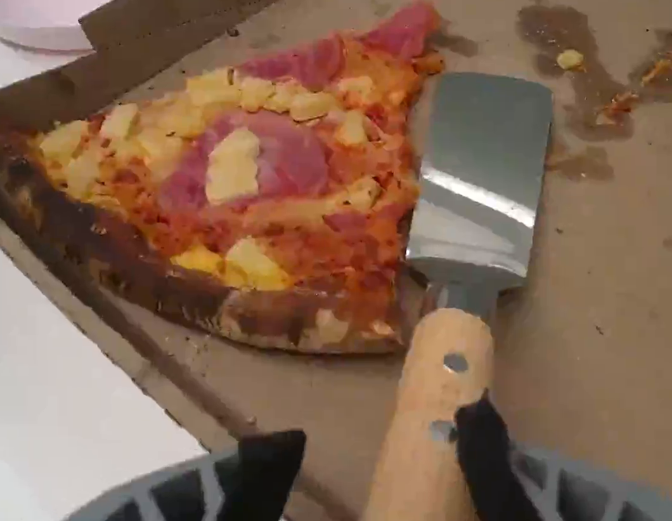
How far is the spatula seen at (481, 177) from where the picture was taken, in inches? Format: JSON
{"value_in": 8.5}
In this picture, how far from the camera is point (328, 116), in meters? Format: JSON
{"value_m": 0.258}
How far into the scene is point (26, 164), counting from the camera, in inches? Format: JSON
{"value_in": 9.0}
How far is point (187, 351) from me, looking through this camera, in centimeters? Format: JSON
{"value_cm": 20.2}
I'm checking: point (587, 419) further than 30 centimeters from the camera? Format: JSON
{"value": false}
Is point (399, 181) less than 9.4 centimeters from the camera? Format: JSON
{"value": false}
